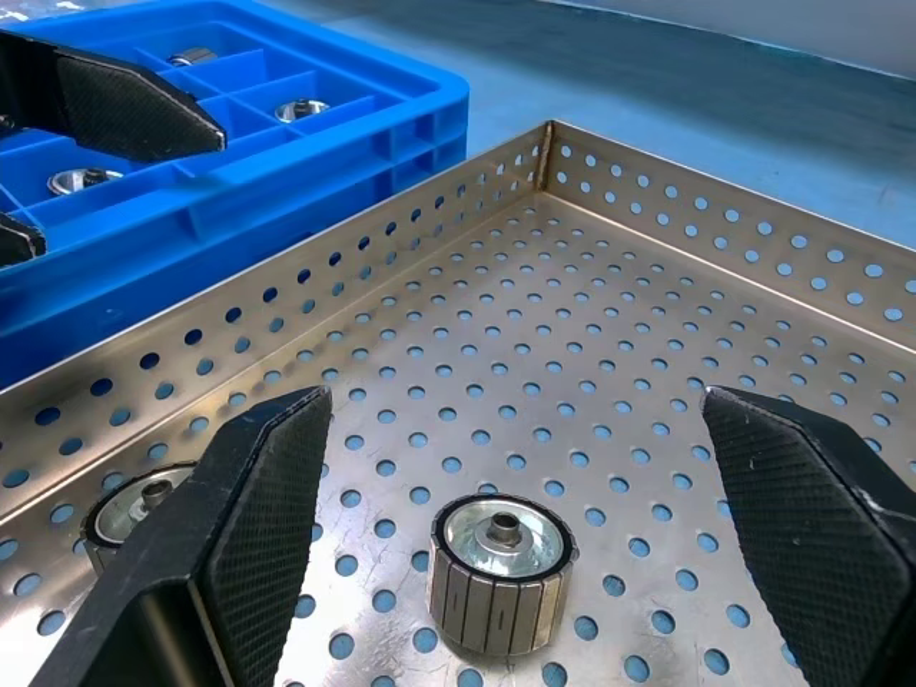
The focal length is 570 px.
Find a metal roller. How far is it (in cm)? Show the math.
Position in the image: (504, 551)
Opposite edges: (496, 654), (507, 496)
Apparent size = sqrt((507 - 496)**2 + (654 - 496)**2) = 158 px
Real size ~ 3.9 cm
Depth = focal length * real size / apparent size = 570 * 3.9 / 158 = 14.1 cm
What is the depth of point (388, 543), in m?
0.166
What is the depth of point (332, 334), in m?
0.231
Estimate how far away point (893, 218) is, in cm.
30.8
